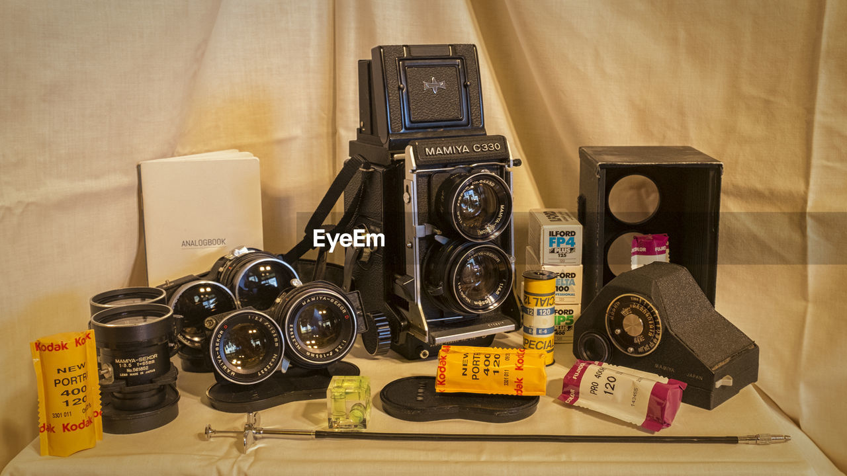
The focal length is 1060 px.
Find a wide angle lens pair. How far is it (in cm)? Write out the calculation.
Position in the image: (286, 334)
Endpoints: (209, 356), (360, 310)
Apparent size = sqrt((360 - 209)**2 + (356 - 310)**2) = 158 px
Actual size ~ 11.3 cm
Distance = focal length * actual size / apparent size = 1060 * 11.3 / 158 = 75.8 cm
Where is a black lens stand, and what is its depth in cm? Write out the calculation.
Position in the image: (277, 388)
Endpoints: (209, 403), (358, 371)
Apparent size = sqrt((358 - 209)**2 + (403 - 371)**2) = 152 px
Actual size ~ 11.0 cm
Distance = focal length * actual size / apparent size = 1060 * 11.0 / 152 = 76.7 cm
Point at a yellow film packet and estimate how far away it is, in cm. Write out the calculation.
Position in the image: (67, 392)
Endpoints: (65, 332), (69, 454)
Apparent size = sqrt((69 - 65)**2 + (454 - 332)**2) = 122 px
Actual size ~ 7.9 cm
Distance = focal length * actual size / apparent size = 1060 * 7.9 / 122 = 68.6 cm
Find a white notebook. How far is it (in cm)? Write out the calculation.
Position in the image: (199, 210)
Endpoints: (148, 283), (251, 154)
Apparent size = sqrt((251 - 148)**2 + (283 - 154)**2) = 165 px
Actual size ~ 14.1 cm
Distance = focal length * actual size / apparent size = 1060 * 14.1 / 165 = 90.6 cm
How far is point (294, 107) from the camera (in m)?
1.011
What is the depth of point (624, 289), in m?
0.800
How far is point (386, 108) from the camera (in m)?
0.845
